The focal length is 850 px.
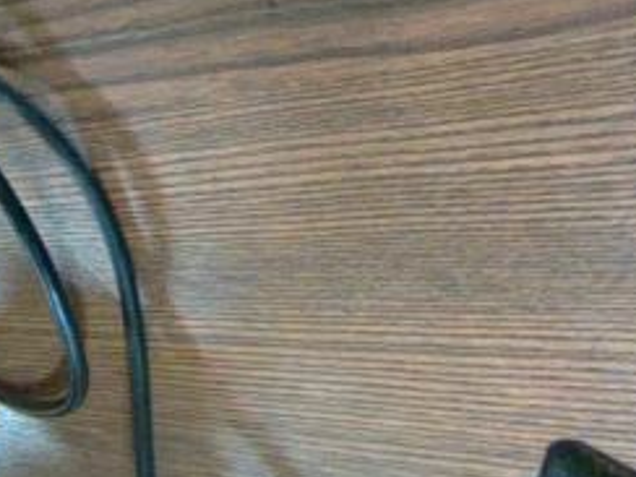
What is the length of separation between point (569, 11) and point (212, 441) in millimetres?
154

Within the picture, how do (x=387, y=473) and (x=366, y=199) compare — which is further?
(x=387, y=473)

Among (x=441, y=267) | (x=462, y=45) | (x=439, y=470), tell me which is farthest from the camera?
(x=439, y=470)

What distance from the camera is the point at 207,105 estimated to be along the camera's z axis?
8.53 inches

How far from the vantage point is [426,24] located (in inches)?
7.47

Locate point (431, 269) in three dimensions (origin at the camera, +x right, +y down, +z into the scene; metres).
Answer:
(0.025, 0.007, 0.210)

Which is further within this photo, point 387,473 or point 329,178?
point 387,473

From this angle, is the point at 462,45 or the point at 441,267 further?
the point at 441,267

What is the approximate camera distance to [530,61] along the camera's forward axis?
0.185m

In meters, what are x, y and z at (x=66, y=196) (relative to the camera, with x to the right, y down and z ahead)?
(-0.075, -0.012, 0.245)

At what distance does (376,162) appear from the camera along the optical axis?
0.675 feet

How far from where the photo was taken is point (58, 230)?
0.824 feet

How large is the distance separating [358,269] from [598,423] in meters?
0.061

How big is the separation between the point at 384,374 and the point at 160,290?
0.217ft

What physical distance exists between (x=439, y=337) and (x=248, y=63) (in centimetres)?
8.0

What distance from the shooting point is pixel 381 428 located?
232 mm

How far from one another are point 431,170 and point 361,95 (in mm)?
23

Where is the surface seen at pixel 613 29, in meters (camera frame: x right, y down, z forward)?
(0.056, -0.041, 0.178)

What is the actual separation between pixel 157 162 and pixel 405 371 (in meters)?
0.083

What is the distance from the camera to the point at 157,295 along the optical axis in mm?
245

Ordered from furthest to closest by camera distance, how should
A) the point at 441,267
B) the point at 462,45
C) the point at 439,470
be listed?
the point at 439,470 → the point at 441,267 → the point at 462,45

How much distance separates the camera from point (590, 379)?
206mm

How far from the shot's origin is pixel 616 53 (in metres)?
0.179
